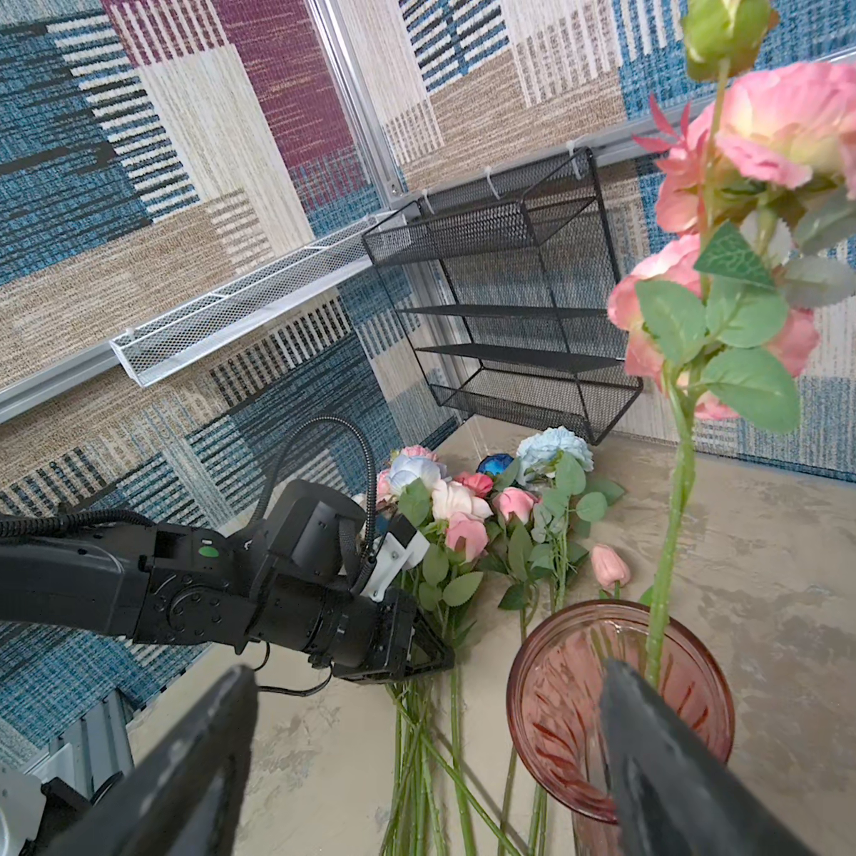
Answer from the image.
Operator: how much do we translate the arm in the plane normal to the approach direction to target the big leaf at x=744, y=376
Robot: The offset is 11.1 centimeters to the right and 2.6 centimeters up.
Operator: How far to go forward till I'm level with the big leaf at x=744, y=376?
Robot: Estimated 9.9 centimeters.
